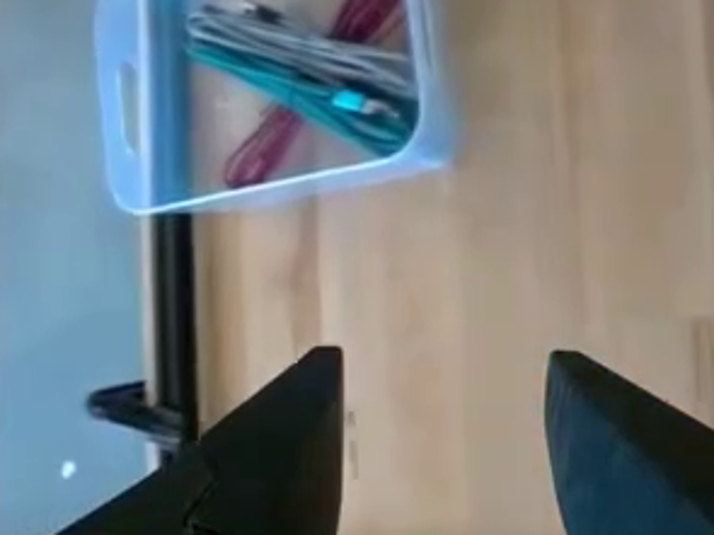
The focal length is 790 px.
**Which is closest to the camera between the point at column 415, row 170 and the point at column 168, row 485?
Options: the point at column 168, row 485 | the point at column 415, row 170**
the point at column 168, row 485

**Find the distance between the point at column 76, row 432 and the camera.
Options: 171.9 cm | 313.7 cm | 572.6 cm | 1045.2 cm**
171.9 cm

**Is the camera more than 21 cm away from the point at column 250, row 354?
Options: Yes | No**
Yes

**Looking at this photo, what's the depth of the point at column 652, row 424?
Options: 15.2 cm | 8.0 cm | 4.3 cm | 28.9 cm**
8.0 cm

**Please report the distance between the lens and the point at column 524, row 39.
Options: 42.3 cm | 61.0 cm**
42.3 cm

**How far is the point at column 652, row 424 to the point at column 524, row 39?
Options: 57.5 cm | 37.5 cm**
37.5 cm

